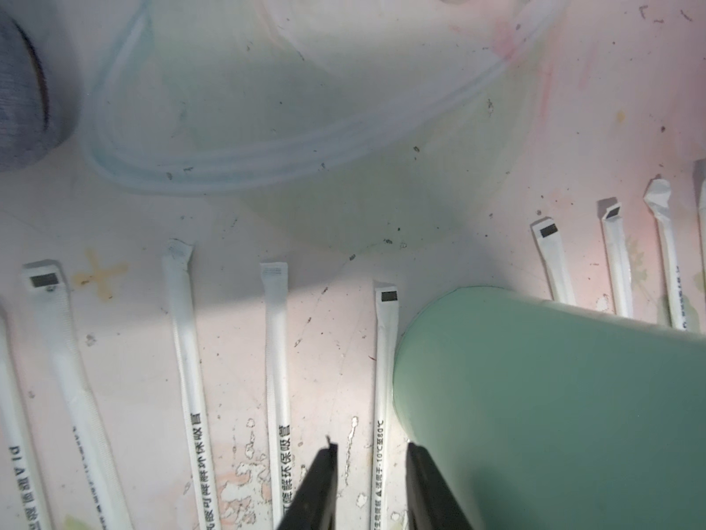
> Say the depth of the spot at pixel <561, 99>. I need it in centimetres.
15.8 centimetres.
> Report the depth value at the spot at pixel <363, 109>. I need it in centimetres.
14.7 centimetres.
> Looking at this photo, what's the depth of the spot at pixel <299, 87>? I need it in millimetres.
143 millimetres.
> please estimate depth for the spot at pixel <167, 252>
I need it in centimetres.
14.2 centimetres.
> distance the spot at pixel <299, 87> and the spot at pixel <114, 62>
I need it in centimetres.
7.4 centimetres.
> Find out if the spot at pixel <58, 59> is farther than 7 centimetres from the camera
Yes.
